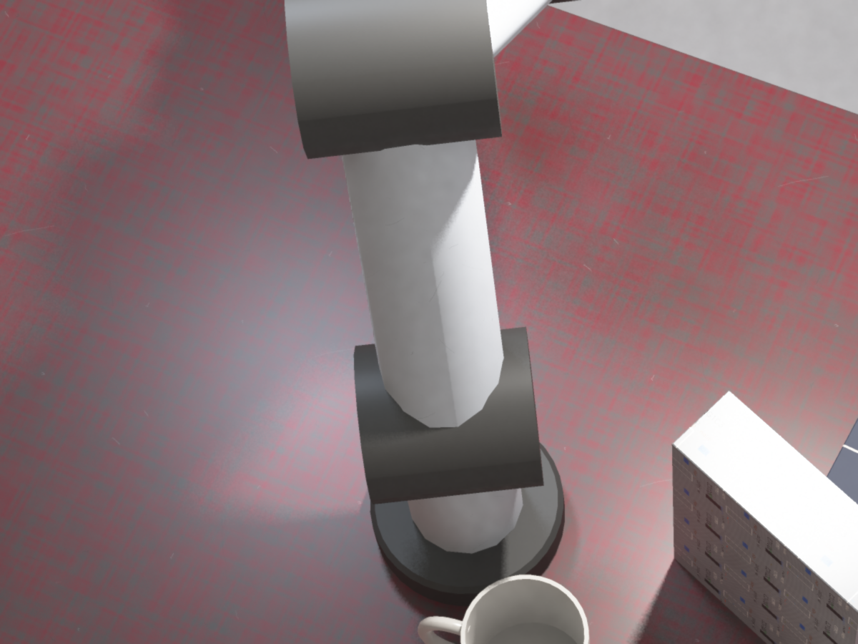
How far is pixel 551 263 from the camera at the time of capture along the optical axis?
218.5 cm

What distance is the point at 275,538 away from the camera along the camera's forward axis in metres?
2.107

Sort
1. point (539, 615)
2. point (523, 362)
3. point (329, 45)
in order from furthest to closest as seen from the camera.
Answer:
point (539, 615), point (523, 362), point (329, 45)

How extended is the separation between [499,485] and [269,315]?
0.351 meters

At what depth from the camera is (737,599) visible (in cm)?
201.8

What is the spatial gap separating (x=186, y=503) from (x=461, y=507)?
0.852ft

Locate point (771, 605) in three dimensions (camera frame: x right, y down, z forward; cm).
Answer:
(24.0, 19.8, 195.9)

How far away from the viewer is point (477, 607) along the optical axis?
197.6cm

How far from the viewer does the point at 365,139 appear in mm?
1669

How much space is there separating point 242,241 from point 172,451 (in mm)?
185

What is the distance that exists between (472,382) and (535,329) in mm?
318

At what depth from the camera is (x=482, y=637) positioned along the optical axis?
2033 millimetres

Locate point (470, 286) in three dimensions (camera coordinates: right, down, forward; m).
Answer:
(0.026, -0.023, 1.793)

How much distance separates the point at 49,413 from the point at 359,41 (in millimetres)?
630

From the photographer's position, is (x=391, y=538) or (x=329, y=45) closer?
(x=329, y=45)

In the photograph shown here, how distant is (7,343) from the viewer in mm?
2196

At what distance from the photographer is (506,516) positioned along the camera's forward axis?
2.025 meters

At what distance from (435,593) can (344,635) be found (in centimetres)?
7.5

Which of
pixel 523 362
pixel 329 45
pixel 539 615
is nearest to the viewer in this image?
pixel 329 45

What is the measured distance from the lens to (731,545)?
6.341 feet

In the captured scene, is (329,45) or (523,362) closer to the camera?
(329,45)

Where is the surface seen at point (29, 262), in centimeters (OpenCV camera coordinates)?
(-31.7, -4.7, 222.5)

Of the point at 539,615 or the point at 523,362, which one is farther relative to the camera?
the point at 539,615
